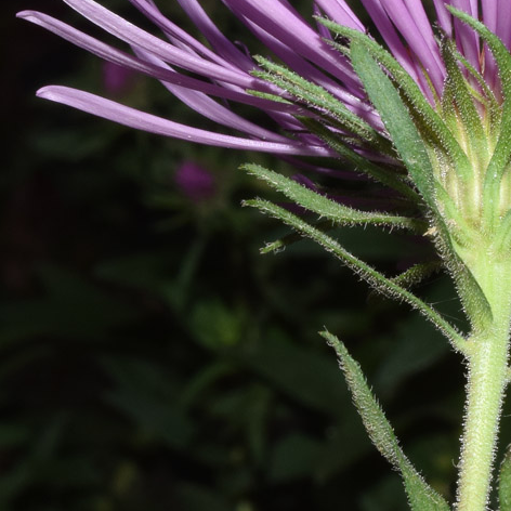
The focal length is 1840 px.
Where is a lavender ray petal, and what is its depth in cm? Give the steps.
Location: (162, 123)
Edges: (38, 93), (317, 149)
Apparent span = sqrt((317 - 38)**2 + (149 - 93)**2) = 285 px
Physical span ~ 1.3 cm
Depth = focal length * physical span / apparent span = 1840 * 1.3 / 285 = 8.4 cm
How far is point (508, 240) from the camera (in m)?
0.08
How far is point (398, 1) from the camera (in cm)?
8.3
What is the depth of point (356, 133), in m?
0.08
